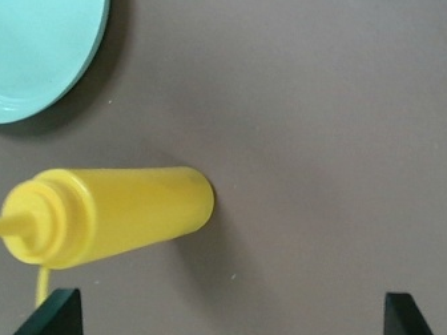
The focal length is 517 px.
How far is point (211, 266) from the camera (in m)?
0.363
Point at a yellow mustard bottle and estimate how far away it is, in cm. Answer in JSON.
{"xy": [109, 214], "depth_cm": 25.1}
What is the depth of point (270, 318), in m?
0.347
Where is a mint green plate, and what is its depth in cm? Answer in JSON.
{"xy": [9, 3], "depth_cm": 43.4}
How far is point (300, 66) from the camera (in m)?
0.353
